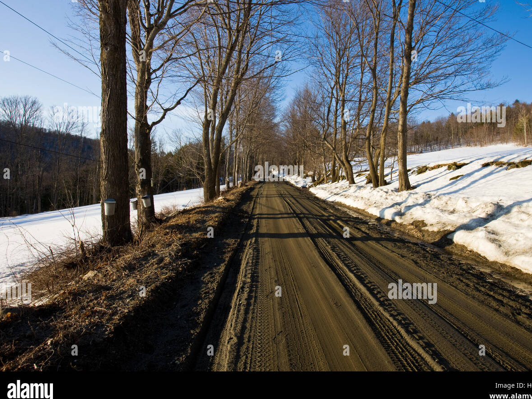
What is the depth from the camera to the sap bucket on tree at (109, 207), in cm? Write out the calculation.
Edges: (109, 198), (109, 216)
True size across the view ≈ 36.3 cm
Size in pixels = 216 - 198 = 18 px
Focal length ≈ 260 px
Distance from the camera = focal length * true size / size in pixels = 260 * 36.3 / 18 = 524.3 cm
